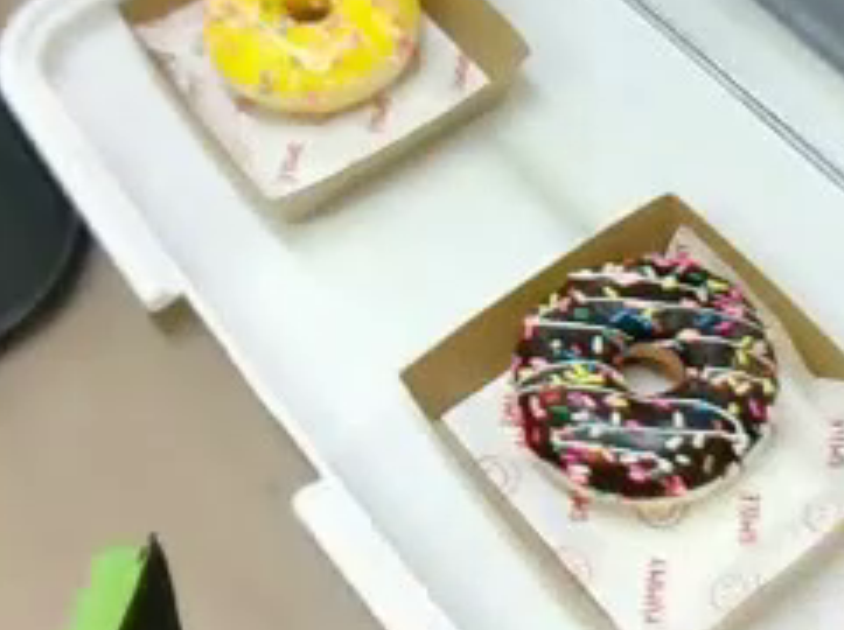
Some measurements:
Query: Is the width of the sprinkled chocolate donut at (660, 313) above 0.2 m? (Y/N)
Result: N
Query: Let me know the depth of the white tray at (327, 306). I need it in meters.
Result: 0.482 m
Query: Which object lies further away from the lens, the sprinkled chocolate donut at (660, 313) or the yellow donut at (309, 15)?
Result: the yellow donut
